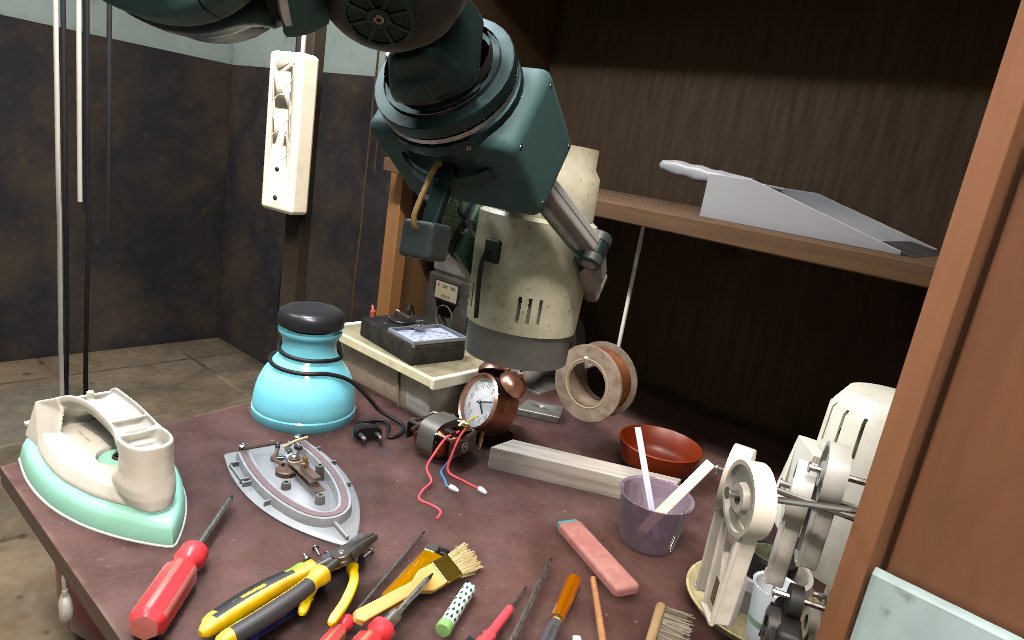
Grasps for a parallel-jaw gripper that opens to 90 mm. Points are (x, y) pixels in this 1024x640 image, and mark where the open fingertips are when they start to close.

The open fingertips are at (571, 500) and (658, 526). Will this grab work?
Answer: No

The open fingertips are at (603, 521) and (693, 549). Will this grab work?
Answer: Yes

